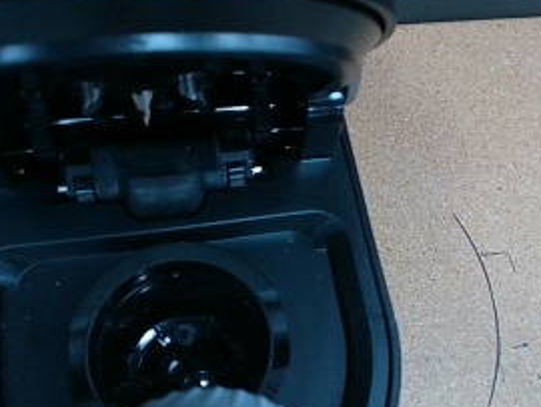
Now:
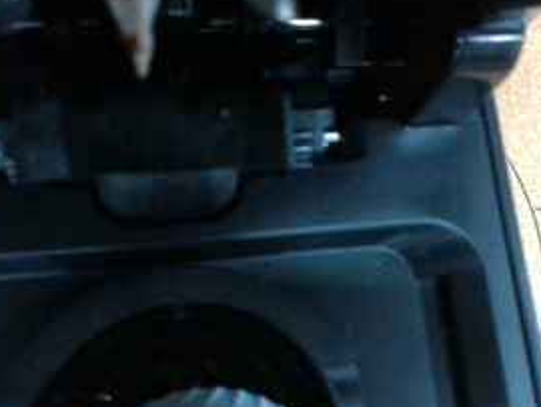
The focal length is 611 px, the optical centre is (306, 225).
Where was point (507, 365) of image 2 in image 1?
[364, 287]
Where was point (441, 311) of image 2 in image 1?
[330, 266]
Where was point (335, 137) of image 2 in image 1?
[259, 170]
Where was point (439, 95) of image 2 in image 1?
[311, 139]
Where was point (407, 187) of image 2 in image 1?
[302, 193]
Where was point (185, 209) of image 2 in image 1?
[174, 210]
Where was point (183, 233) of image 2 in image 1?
[174, 223]
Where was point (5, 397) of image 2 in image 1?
[80, 313]
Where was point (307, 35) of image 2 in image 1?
[241, 115]
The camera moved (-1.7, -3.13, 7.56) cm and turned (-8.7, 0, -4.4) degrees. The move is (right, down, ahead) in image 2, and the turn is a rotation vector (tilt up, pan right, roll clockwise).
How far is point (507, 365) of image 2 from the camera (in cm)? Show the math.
Same point in image 1: (364, 287)
Lens distortion: small
With the camera's turn undone = (364, 287) rotated by (8.7, 0, 4.4) degrees = (362, 198)
Disparity in y = 198 - 365 = -167 px
Pixels from centre = 198 - 225 = -27 px
Depth = (focal length * move down - pixels from centre * move ahead) / disparity = (611 * (-3.13) - (-27) * 7.56) / (-167) = (-1912.43 - (-204.12)) / (-167) = -1708.31 / (-167) = 10.2 cm
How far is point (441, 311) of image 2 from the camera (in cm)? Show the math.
Same point in image 1: (330, 266)
Lens distortion: small
With the camera's turn undone = (330, 266) rotated by (8.7, 0, 4.4) degrees = (330, 175)
Disparity in y = 175 - 311 = -136 px
Pixels from centre = 175 - 225 = -50 px
Depth = (focal length * move down - pixels from centre * move ahead) / disparity = (611 * (-3.13) - (-50) * 7.56) / (-136) = (-1912.43 - (-378)) / (-136) = -1534.43 / (-136) = 11.3 cm
